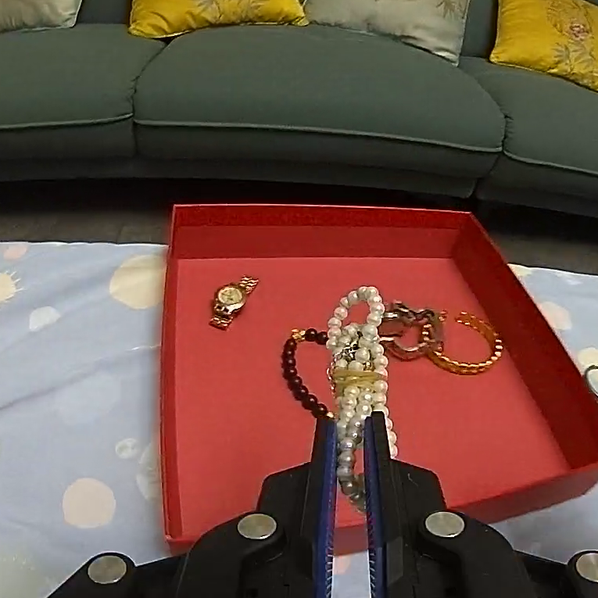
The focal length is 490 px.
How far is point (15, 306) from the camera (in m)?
0.281
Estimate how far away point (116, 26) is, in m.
0.870
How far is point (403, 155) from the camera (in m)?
0.854
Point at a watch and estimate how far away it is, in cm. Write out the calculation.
Location: (227, 303)
Opposite edges: (215, 326), (241, 278)
Span in the image = sqrt((241 - 215)^2 + (326 - 278)^2) = 55 px
True span: about 3.7 cm
Depth = focal length * true span / span in the image = 490 * 3.7 / 55 = 33.0 cm
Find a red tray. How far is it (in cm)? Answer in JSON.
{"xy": [517, 437], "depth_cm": 29.0}
